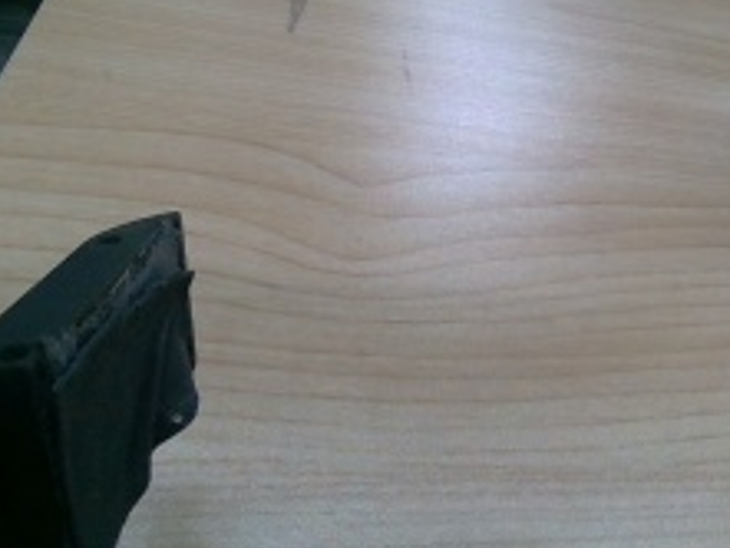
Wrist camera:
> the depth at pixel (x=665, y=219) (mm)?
That's 179 mm.
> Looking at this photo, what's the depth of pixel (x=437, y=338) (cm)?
Roughly 14.3 cm from the viewpoint.
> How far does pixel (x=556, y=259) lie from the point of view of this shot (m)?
Approximately 0.163 m.
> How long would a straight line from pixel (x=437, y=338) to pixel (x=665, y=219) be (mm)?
Estimated: 77 mm.
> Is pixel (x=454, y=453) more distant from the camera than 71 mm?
yes
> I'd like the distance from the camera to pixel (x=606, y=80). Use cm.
Depth: 22.1 cm.
